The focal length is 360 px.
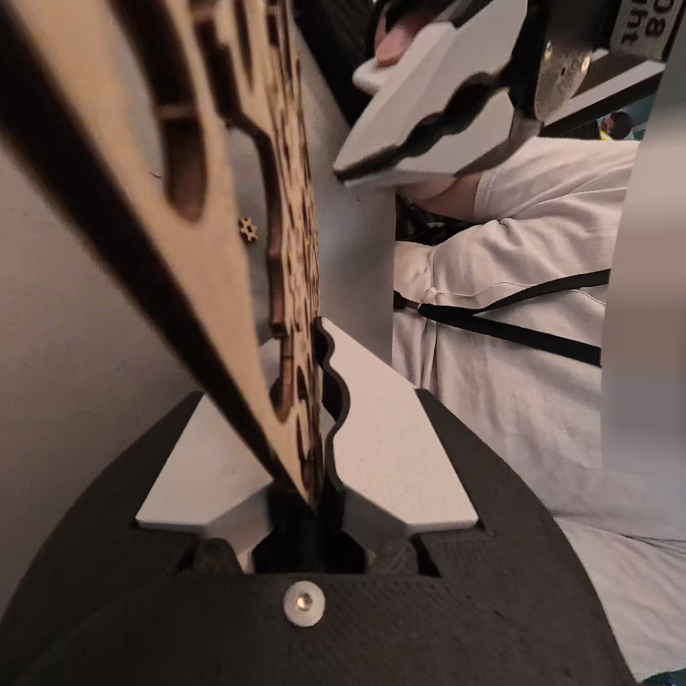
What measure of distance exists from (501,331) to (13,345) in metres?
0.36

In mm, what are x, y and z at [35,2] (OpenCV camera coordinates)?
(-19, -21, 21)

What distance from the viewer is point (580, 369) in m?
0.33

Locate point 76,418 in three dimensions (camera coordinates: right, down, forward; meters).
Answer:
(-0.080, 0.023, 0.100)

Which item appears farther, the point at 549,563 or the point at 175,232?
the point at 549,563

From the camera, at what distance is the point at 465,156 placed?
0.18 metres

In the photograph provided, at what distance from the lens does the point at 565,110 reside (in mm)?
634

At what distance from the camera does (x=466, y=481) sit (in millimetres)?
73

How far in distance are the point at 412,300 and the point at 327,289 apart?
0.20 m

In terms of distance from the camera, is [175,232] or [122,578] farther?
[122,578]

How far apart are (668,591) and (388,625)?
0.33 metres

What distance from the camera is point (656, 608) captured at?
0.26 meters

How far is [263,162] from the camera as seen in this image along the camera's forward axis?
6.7 centimetres

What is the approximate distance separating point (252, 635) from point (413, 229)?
5.589ft

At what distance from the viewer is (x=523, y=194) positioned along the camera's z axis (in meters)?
0.42

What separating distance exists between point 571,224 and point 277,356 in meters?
0.39

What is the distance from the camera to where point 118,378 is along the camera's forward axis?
4.39 inches

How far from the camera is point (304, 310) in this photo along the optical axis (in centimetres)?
9.8

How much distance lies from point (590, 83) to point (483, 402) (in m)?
0.59

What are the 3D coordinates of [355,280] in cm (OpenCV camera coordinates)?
(0.7, -4.5, 26.2)
